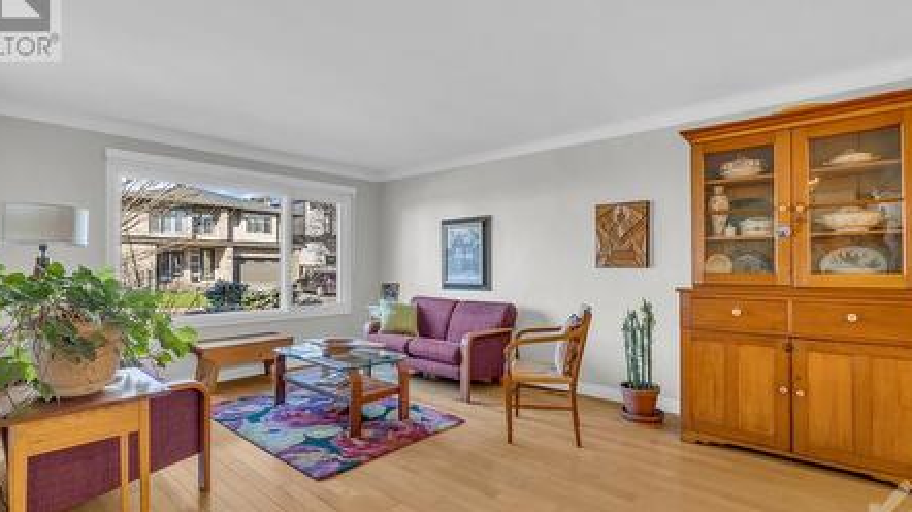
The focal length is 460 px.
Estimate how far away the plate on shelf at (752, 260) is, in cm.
298.8
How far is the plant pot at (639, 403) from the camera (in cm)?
348.6
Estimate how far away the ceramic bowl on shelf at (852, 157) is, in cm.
267.8
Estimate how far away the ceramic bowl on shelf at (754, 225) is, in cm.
298.8
